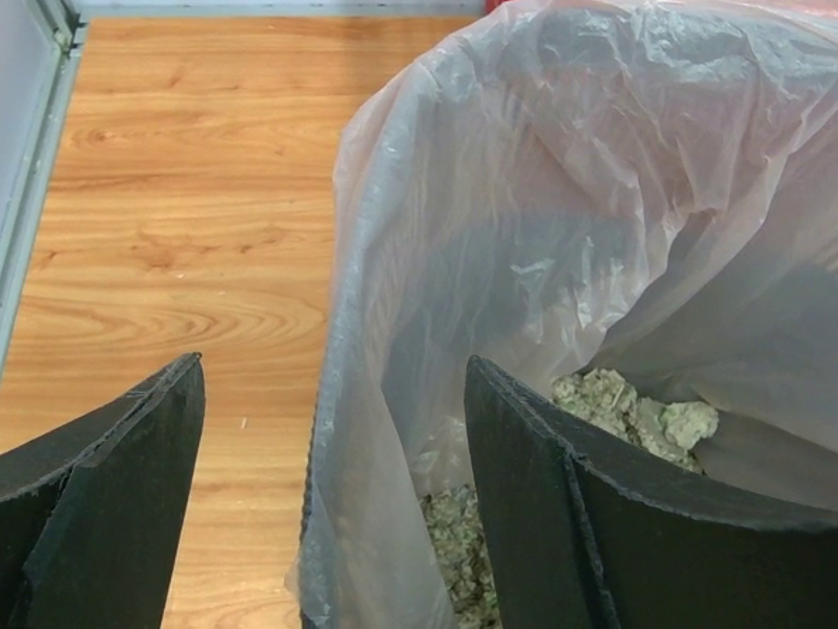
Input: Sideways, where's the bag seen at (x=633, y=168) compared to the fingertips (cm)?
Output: right 11.0 centimetres
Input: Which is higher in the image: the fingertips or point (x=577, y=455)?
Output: the fingertips
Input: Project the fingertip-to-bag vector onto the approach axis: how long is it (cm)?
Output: 9.7 centimetres
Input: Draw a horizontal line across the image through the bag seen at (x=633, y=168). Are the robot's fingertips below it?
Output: yes
